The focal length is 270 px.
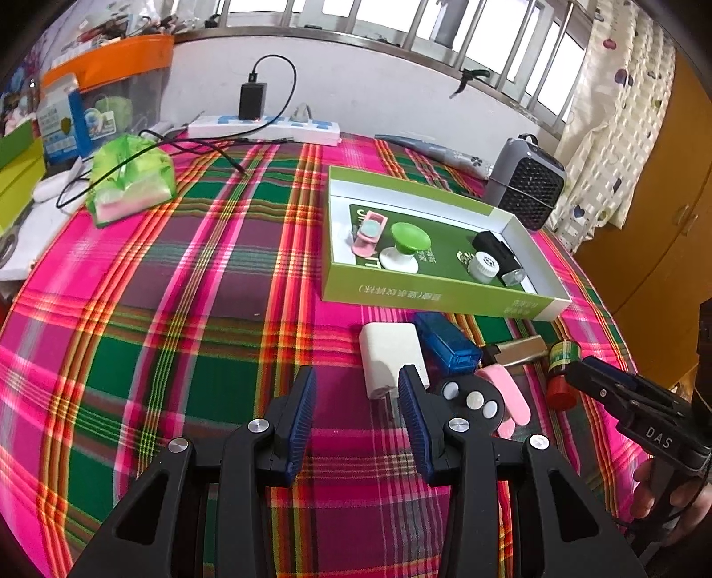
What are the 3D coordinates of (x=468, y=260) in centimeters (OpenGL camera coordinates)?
(11.3, 4.2, -25.5)

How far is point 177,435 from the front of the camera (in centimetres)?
10.4

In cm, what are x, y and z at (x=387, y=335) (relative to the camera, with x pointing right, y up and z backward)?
(1.8, -1.8, -15.0)

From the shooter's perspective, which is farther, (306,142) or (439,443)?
(306,142)

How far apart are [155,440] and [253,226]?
177mm

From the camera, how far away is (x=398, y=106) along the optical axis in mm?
520

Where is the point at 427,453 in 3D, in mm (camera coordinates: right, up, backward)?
(21, -43, -68)

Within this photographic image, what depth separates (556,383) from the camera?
0.16m

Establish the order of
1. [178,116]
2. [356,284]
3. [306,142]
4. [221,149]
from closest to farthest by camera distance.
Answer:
[356,284], [221,149], [306,142], [178,116]

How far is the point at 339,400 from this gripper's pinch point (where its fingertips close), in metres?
0.02

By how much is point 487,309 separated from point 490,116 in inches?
26.10

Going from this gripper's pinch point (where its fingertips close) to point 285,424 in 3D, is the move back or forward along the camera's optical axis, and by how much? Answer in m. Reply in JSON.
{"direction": "back", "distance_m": 0.052}

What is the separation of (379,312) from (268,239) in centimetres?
10.6

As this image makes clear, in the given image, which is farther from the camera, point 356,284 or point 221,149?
point 221,149

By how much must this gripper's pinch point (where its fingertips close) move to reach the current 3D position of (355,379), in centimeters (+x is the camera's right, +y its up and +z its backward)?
(0.1, -0.9, -2.0)

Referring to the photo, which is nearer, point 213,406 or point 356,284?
point 213,406

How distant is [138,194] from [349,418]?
0.26 meters

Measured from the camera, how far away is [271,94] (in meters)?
0.45

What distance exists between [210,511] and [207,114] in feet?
2.24

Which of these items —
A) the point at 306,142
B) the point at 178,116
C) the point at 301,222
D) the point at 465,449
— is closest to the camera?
the point at 465,449

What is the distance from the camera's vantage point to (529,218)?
322 millimetres

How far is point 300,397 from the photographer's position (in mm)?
93

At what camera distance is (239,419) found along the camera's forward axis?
120 mm

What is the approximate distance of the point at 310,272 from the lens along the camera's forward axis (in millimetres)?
194

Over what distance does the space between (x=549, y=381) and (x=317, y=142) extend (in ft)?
1.42

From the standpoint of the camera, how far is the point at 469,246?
274 millimetres

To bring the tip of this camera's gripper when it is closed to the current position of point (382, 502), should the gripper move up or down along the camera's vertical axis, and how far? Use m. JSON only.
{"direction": "down", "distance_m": 0.063}
